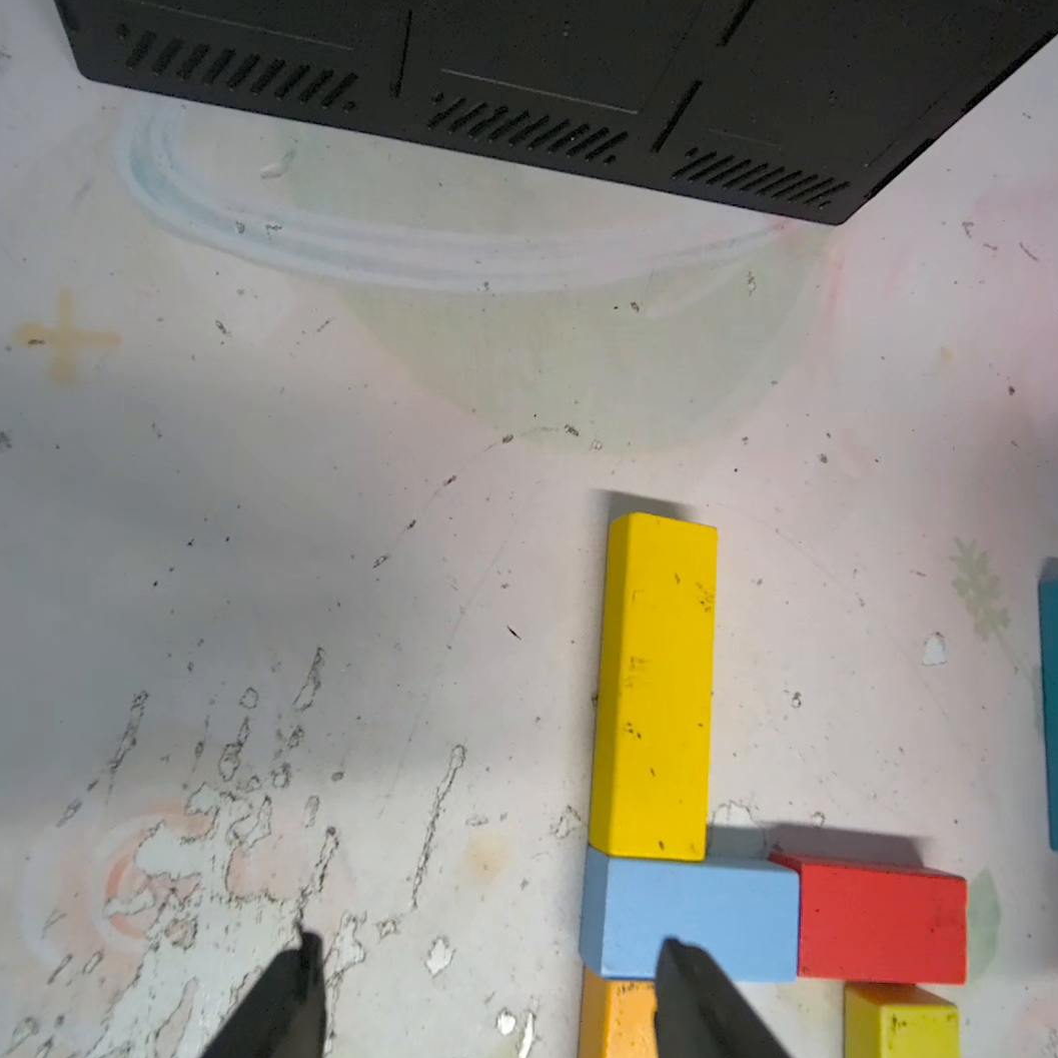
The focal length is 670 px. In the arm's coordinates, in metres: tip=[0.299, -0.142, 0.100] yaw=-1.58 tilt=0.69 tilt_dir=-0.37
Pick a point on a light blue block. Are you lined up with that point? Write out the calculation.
Light blue block: pixel (691, 911)
Going straight down, the gripper lands at: (399, 817)
Offset right in the picture: about 0.078 m
Offset up in the picture: about -0.025 m
Picture right, in the arm's axes = (cos(yaw), sin(yaw)) = (cos(-1.58), sin(-1.58)) = (-0.009, -1.000)
Picture up, in the arm's axes = (-sin(yaw), cos(yaw)) = (1.000, -0.009)
Move = offset right * picture right + offset up * picture up = 0.078 * (-0.009, -1.000) + (-0.025) * (1.000, -0.009) = (-0.026, -0.078) m
Target = tip + move = (0.299, -0.142) + (-0.026, -0.078) = (0.273, -0.220) m
Distance to move = sqrt((-0.026)^2 + (-0.078)^2) = 0.082 m
Lined up (within 0.02 m)? 0.082 >= 0.02, so no
